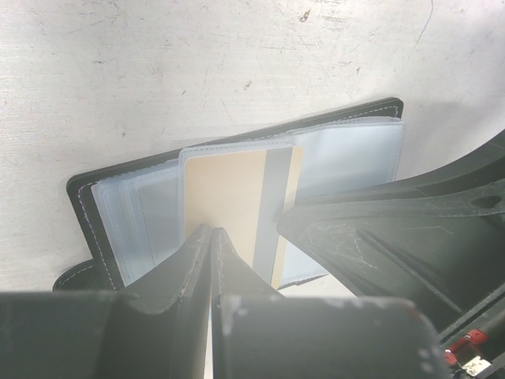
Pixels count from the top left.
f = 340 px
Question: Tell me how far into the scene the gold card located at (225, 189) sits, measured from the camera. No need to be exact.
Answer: 147 millimeters

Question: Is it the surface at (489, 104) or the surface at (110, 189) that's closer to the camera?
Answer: the surface at (110, 189)

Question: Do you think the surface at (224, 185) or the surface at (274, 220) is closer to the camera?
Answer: the surface at (224, 185)

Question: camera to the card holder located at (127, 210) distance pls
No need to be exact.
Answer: 132 millimeters

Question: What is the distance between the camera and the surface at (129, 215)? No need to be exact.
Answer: 134 millimeters

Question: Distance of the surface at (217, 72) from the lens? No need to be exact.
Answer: 130 millimeters

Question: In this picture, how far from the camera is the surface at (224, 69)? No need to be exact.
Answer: 130 millimeters

